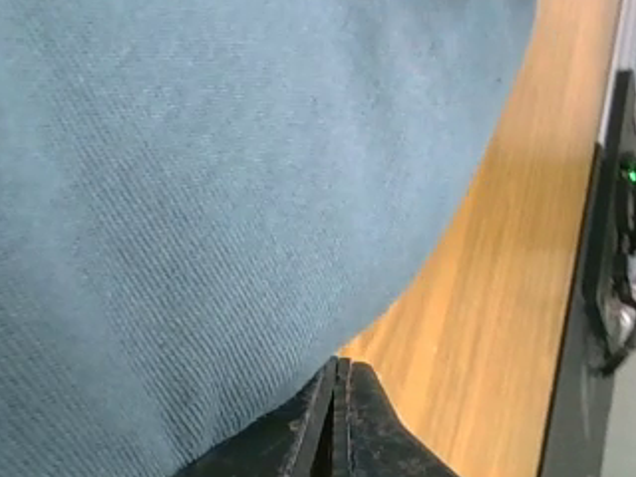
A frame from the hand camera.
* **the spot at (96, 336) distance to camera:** 10 cm.
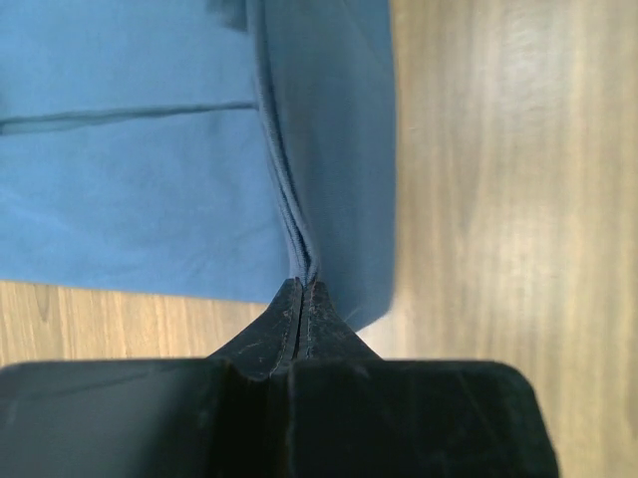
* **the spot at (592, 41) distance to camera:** 18 cm.
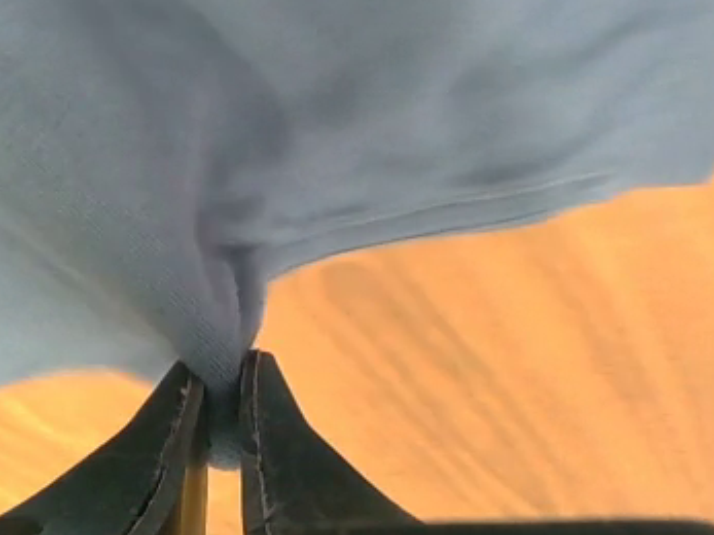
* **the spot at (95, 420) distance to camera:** 22 cm.
